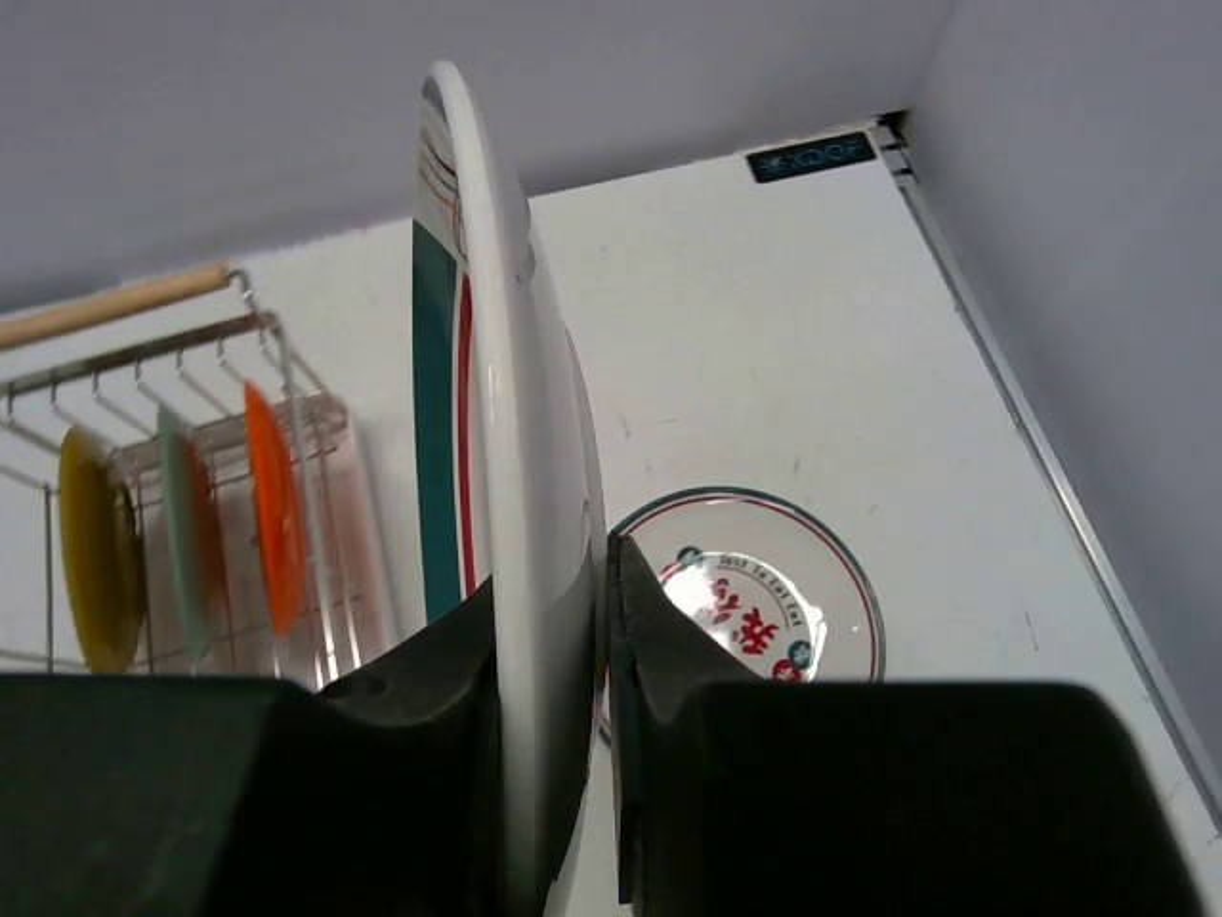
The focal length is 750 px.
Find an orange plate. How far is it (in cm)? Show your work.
Location: (281, 549)
Edge pixels: (264, 398), (291, 625)
Span in the image = sqrt((291 - 264)**2 + (625 - 398)**2) = 229 px
True span ~ 12.3 cm
Distance = focal length * true span / span in the image = 750 * 12.3 / 229 = 40.3 cm
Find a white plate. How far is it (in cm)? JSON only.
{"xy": [510, 491], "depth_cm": 8.7}
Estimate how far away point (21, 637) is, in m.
0.514
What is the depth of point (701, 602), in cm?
49.3
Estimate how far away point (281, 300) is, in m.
0.608
